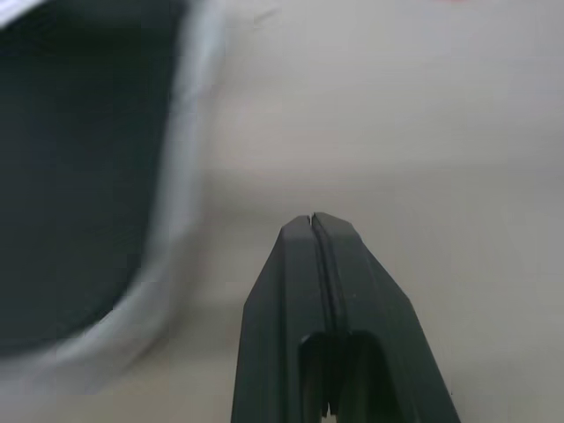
What depth would a depth sensor at the camera report for point (383, 288)? Use centimeters.
6.4
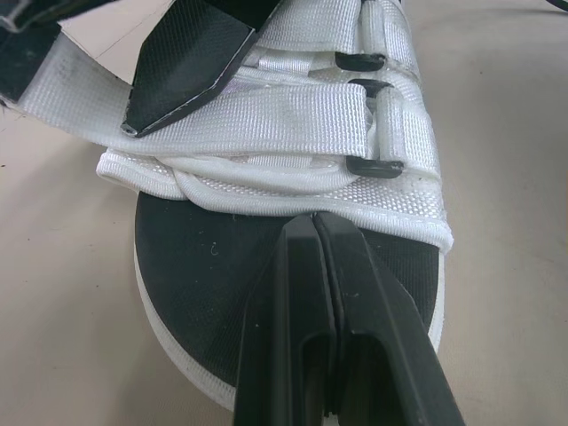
What depth would a depth sensor at the camera report for point (491, 238)? Use centimeters.
11.9
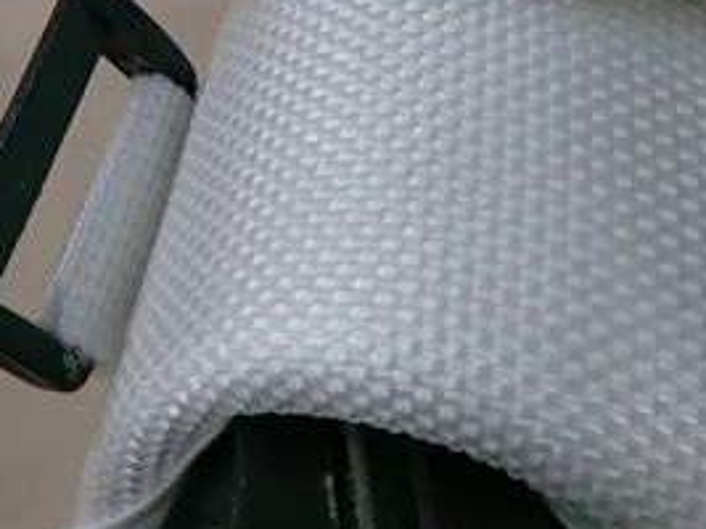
What depth would a depth sensor at the camera report for point (606, 204)? Use centimeters.
6.6
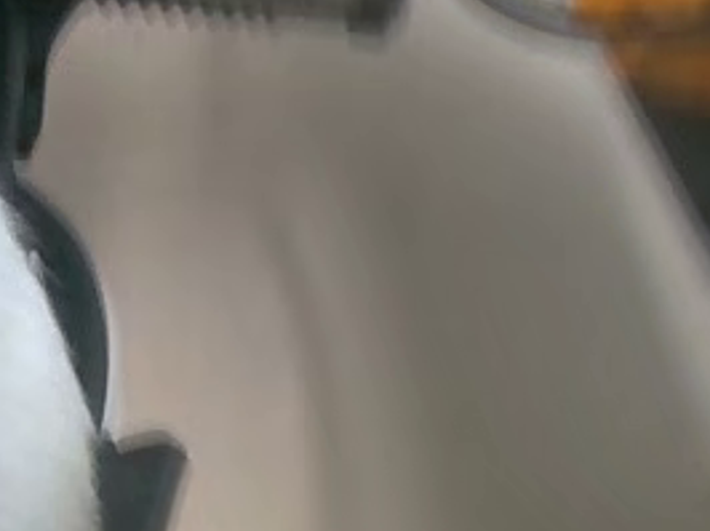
What depth would a depth sensor at the camera report for point (375, 505)? Use centimeters.
17.2
